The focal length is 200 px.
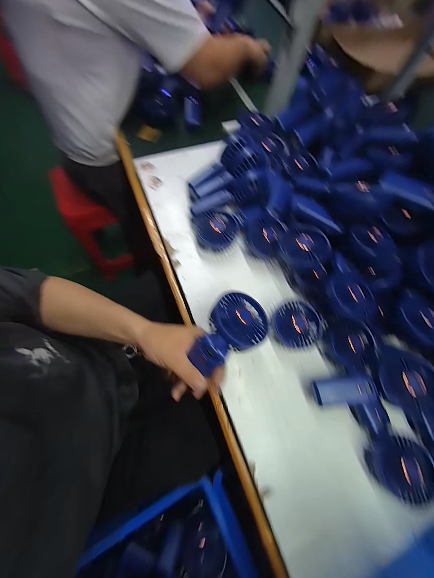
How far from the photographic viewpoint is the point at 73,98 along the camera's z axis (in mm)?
479

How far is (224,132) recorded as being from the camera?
576 mm

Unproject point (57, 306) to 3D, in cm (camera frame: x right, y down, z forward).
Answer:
(-25.2, 2.8, 31.9)

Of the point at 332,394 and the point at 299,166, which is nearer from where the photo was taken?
the point at 332,394

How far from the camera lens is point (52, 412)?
0.264 metres

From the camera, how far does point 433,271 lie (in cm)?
34.1

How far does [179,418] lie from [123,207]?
0.861 m

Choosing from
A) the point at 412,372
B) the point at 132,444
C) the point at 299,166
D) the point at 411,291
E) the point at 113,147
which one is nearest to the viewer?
the point at 412,372

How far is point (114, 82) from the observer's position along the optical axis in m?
0.478

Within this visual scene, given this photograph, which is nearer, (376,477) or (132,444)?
(376,477)

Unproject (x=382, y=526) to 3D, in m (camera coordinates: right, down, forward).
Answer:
(0.245, 0.352, 0.298)

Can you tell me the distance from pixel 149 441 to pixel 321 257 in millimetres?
479

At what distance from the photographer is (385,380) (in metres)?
0.323

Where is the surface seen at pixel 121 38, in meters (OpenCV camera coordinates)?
(-0.202, -0.532, 0.428)

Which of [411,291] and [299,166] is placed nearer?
[411,291]

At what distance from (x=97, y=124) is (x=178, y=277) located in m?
0.488

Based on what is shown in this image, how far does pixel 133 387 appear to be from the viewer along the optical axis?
41.7 centimetres

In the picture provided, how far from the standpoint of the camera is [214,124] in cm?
56.4

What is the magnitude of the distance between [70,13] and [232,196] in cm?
44.8

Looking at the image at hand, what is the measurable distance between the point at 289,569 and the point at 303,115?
33.25 inches

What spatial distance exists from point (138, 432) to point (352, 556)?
0.383 m

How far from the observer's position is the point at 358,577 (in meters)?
0.276

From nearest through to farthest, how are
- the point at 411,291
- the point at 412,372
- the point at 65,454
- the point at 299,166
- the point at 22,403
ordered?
the point at 22,403
the point at 65,454
the point at 412,372
the point at 411,291
the point at 299,166
